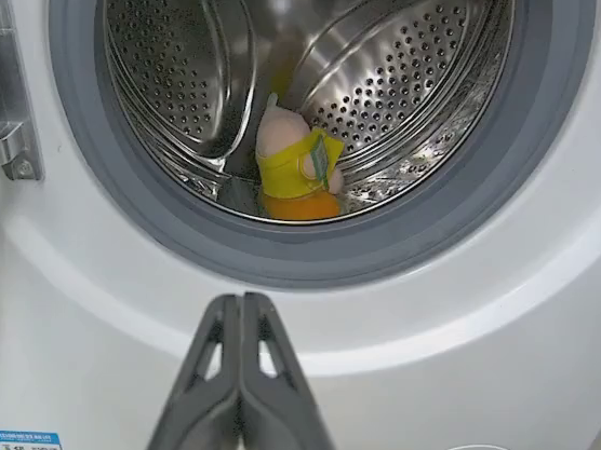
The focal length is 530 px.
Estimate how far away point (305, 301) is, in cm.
44.4
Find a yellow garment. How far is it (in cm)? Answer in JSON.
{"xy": [280, 166], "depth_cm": 61.4}
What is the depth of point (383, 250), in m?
0.41
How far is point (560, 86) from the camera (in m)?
0.33
